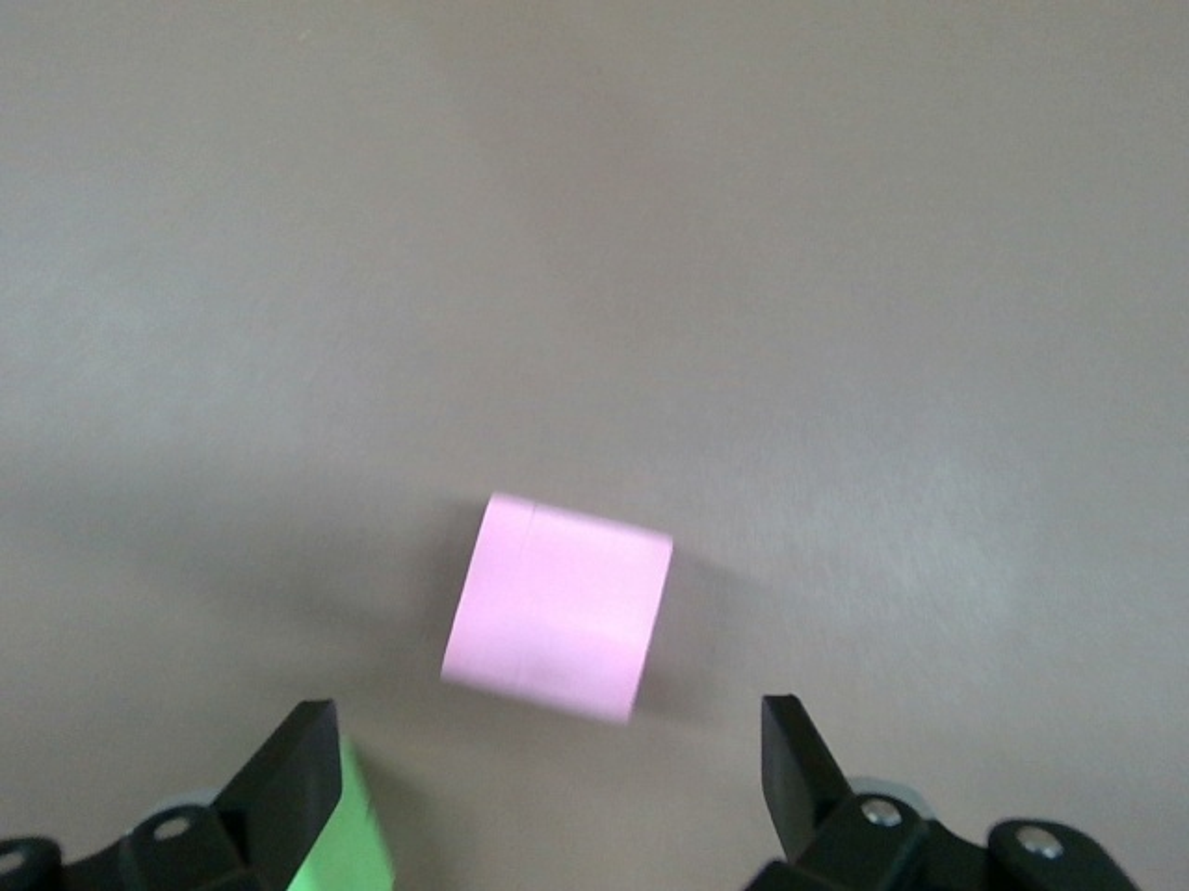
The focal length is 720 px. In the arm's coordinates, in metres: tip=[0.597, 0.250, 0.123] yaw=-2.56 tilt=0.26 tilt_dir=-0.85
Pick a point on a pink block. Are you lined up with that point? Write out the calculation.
Pink block: at (556, 606)
Where the gripper would land: (571, 662)
Gap right in the image: about -0.005 m
Gap up in the image: about 0.019 m
Image right, in the arm's axes = (cos(yaw), sin(yaw)) = (cos(-2.56), sin(-2.56)) = (-0.836, -0.549)
Image up, in the arm's axes = (-sin(yaw), cos(yaw)) = (0.549, -0.836)
Move = gap right * image right + gap up * image up = -0.005 * (-0.836, -0.549) + 0.019 * (0.549, -0.836) = (0.015, -0.013) m
New position = tip + move = (0.597, 0.250) + (0.015, -0.013) = (0.612, 0.237) m
Length of the move = sqrt(0.015^2 + (-0.013)^2) = 0.01985 m
Lined up (within 0.02 m)? 0.01985 < 0.02, so yes
